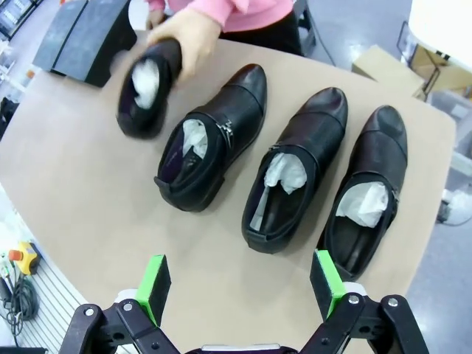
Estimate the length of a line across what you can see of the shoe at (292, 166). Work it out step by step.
Actual size ≈ 7.4 cm
Edges: (266, 153), (320, 181)
Size in the image = √((320 - 266)² + (181 - 153)²) = 61 px
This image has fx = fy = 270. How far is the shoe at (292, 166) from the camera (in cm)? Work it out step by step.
Depth = focal length · actual size / size in the image = 270 · 7.4 / 61 = 32.8 cm
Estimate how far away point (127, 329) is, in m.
0.078
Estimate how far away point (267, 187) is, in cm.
33.2
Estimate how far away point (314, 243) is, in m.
0.356
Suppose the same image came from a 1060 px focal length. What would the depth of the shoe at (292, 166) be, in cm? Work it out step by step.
Depth = focal length · actual size / size in the image = 1060 · 7.4 / 61 = 128.6 cm
